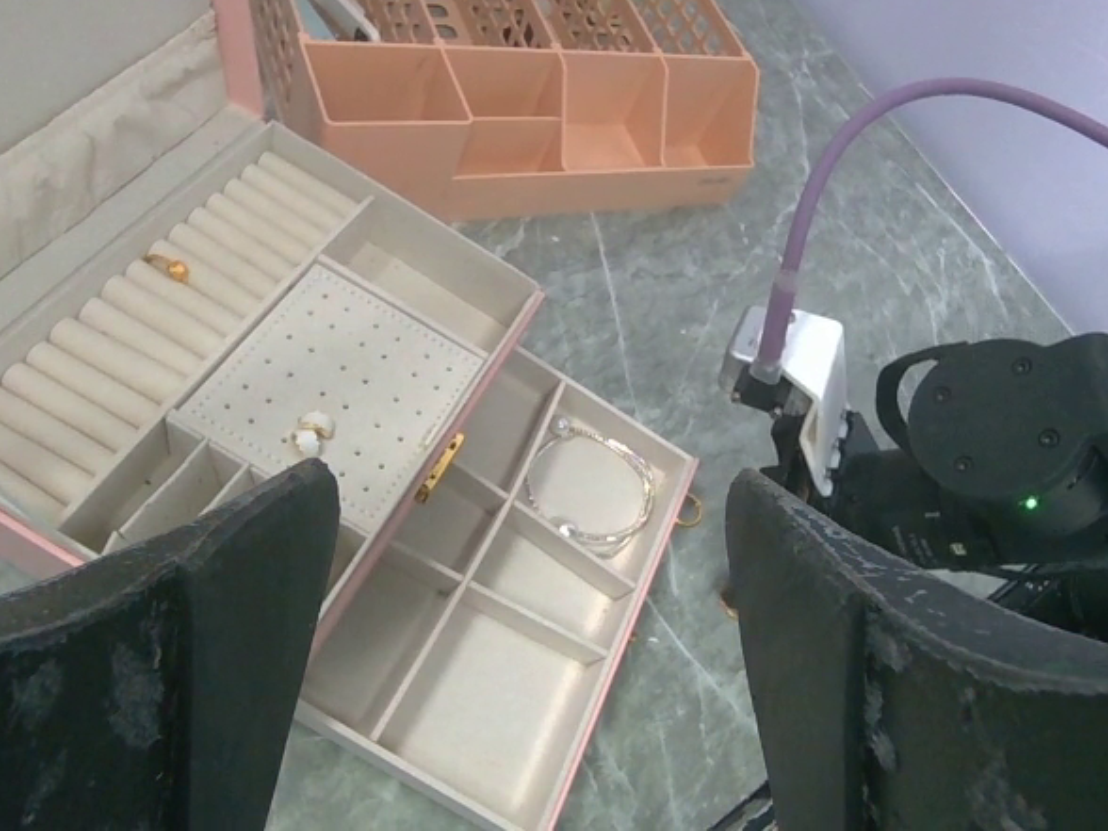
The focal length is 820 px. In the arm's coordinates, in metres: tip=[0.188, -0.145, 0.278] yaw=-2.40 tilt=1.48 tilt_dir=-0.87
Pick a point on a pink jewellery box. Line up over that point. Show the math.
Pink jewellery box: at (97, 283)
Going straight down, the gripper lands at: (349, 722)
Offset right in the image ≈ -0.140 m
Offset up in the image ≈ 0.163 m
Image right, in the arm's axes = (cos(yaw), sin(yaw)) = (cos(-2.40), sin(-2.40)) = (-0.737, -0.675)
Image up, in the arm's axes = (-sin(yaw), cos(yaw)) = (0.675, -0.737)
Move = offset right × image right + offset up × image up = -0.140 × (-0.737, -0.675) + 0.163 × (0.675, -0.737) = (0.213, -0.026) m
Goal = tip + move = (0.188, -0.145) + (0.213, -0.026) = (0.401, -0.171) m
Length of the move = √(0.213² + (-0.026)²) = 0.215 m
Lined up already (within 0.02 m)? 0.215 ≥ 0.02, so no
